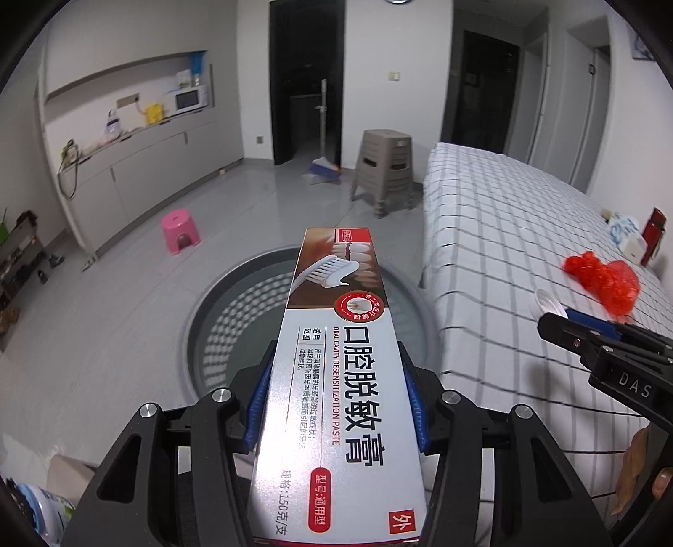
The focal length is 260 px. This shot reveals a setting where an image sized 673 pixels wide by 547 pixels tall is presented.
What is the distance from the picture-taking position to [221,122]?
2.199 m

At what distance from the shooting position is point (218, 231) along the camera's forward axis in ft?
5.506

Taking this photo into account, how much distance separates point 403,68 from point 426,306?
7.448 ft

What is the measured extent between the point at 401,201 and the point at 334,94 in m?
1.233

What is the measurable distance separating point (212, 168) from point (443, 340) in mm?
2902

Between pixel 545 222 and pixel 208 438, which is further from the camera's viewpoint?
pixel 545 222

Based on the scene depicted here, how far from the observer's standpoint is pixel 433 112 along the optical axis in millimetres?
1732

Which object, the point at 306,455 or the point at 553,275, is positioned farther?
the point at 553,275

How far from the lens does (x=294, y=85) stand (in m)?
2.293

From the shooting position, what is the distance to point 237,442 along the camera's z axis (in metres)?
0.061

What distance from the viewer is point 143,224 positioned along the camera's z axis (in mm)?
1789

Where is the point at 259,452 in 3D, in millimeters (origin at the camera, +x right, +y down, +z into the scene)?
(-24, 53, 65)

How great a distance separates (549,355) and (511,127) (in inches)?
141.18

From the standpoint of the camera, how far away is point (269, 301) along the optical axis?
35.7 cm

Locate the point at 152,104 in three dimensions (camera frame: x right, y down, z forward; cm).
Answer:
(-174.3, -167.2, 150.8)

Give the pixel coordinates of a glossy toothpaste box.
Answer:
(337,379)

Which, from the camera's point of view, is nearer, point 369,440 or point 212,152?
point 369,440

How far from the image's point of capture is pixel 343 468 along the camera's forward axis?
0.201 feet

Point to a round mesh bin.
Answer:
(218, 336)
